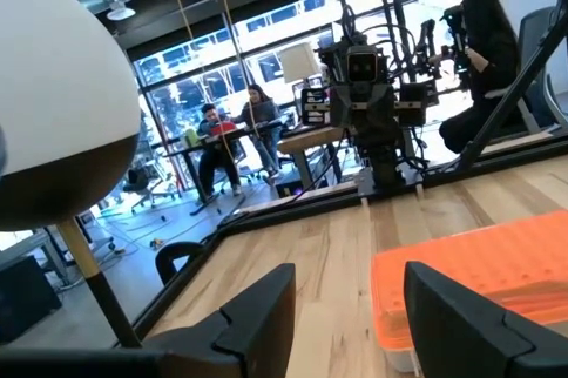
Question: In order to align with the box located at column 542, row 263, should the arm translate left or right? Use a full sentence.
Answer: To reach the box located at column 542, row 263, the hand has to go right.

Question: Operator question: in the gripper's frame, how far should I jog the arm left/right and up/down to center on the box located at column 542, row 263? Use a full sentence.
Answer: In the end effector's frame, pointing the fingers straight at the box located at column 542, row 263 calls for a shift of 16.9 cm to the right and 8.3 cm down.

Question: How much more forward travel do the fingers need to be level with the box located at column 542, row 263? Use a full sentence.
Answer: The approach depth from the fingertips to the box located at column 542, row 263 is about 17.3 cm.

